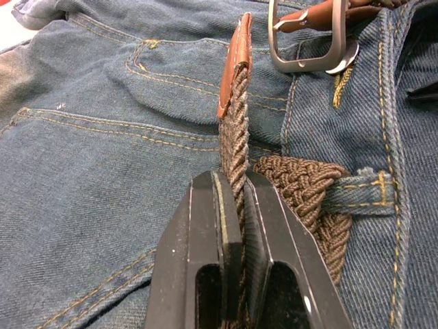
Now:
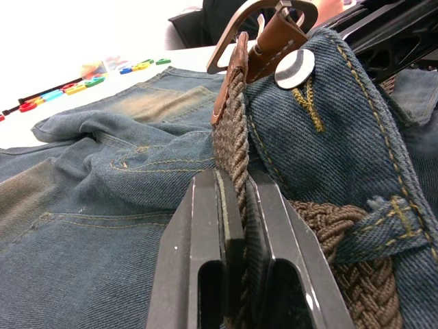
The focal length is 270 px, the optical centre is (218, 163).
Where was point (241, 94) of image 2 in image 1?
moved
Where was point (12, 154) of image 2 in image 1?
out of view
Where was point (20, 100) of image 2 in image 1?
out of view
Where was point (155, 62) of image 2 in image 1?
out of view
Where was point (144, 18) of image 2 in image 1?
out of view
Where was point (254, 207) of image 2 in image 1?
on the gripper
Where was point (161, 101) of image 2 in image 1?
out of view
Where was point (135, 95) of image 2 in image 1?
out of view
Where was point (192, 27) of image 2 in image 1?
out of view
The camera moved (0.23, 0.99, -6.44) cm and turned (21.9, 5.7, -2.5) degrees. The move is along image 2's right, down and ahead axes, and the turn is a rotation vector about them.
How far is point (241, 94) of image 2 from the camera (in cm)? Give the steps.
Same point in image 1: it moved, so can't triangulate
Depth by eye ~ 9.6 cm
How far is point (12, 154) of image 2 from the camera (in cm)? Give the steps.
Same point in image 1: out of view, so can't triangulate
Depth by eye ~ 33.8 cm
